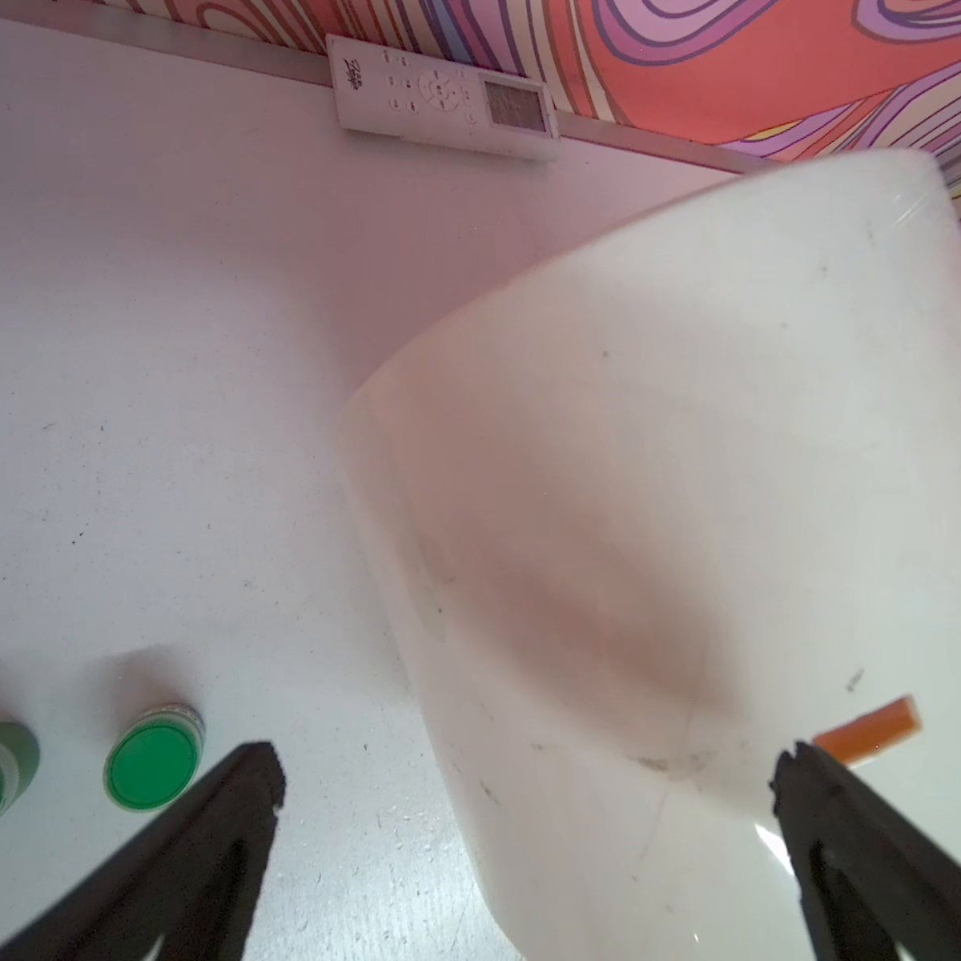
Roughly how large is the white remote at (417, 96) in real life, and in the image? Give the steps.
Physical size ≈ 15.2 cm
Edges: (332, 80), (556, 123)
Apparent size = √((556 − 332)² + (123 − 80)²) = 228 px
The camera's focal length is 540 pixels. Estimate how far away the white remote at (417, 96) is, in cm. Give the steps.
Depth = focal length × physical size / apparent size = 540 × 15.2 / 228 = 36.0 cm
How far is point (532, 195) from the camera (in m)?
0.388
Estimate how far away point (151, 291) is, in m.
0.272
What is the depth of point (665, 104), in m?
0.450
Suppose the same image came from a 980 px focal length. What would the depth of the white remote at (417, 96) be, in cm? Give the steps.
Depth = focal length × physical size / apparent size = 980 × 15.2 / 228 = 65.3 cm
